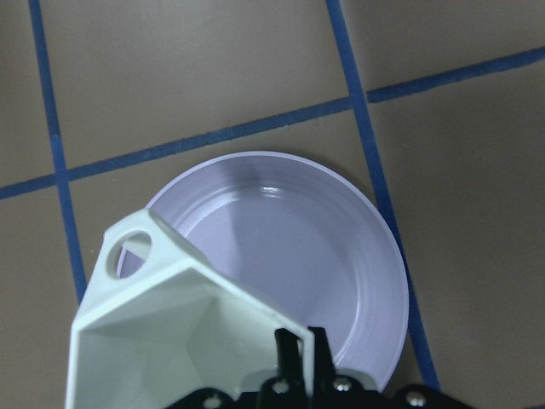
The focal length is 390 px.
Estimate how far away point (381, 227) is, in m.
0.265
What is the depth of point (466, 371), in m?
0.270
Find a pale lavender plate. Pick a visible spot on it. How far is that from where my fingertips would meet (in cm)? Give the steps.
Where the fingertips would meet: at (305, 347), depth ≈ 16.0 cm
Pale lavender plate: at (281, 223), depth ≈ 28.5 cm
Forward = object depth - fingertip depth = 28.5 - 16.0 = 12.5 cm
Right of the fingertips ≈ -0.8 cm
Down from the fingertips ≈ -4.5 cm
Distance = sqrt(forward^2 + right^2 + down^2) = sqrt(12.5^2 + (-0.8)^2 + (-4.5)^2) = 13.3 cm
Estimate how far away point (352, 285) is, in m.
0.275
